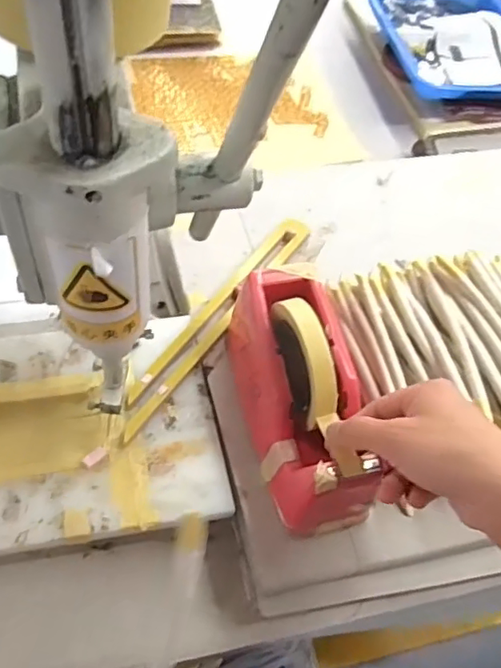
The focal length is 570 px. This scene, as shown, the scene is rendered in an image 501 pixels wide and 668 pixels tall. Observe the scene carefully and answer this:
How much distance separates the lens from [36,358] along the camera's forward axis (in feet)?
1.641

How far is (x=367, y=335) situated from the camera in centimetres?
50.6

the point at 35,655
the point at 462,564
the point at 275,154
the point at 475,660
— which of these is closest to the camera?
the point at 35,655

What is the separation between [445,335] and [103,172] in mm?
330

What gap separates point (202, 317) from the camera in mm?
545

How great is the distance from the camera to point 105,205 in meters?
0.268

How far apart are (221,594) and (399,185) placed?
0.493 m

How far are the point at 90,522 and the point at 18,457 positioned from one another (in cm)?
8.2

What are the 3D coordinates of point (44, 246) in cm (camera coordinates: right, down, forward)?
(-11.2, -4.5, 30.3)

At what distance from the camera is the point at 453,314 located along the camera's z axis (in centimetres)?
50.5

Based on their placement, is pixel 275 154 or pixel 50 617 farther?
pixel 275 154

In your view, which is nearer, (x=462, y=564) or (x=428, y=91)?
(x=462, y=564)

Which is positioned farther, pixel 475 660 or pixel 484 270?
pixel 475 660

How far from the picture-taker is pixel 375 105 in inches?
34.13

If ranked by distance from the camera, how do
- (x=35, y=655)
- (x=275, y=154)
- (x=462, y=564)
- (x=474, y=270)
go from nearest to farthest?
(x=35, y=655) < (x=462, y=564) < (x=474, y=270) < (x=275, y=154)

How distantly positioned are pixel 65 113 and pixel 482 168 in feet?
1.984

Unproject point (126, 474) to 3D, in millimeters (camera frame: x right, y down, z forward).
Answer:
(-104, 119, 452)

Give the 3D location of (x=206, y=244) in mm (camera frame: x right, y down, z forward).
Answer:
(-51, -87, 608)

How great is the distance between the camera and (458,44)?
2.912 feet

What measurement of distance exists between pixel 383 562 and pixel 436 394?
169 millimetres

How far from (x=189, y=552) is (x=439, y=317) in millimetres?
294

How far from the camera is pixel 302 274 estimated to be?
47.9 centimetres

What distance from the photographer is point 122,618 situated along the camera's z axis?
452mm
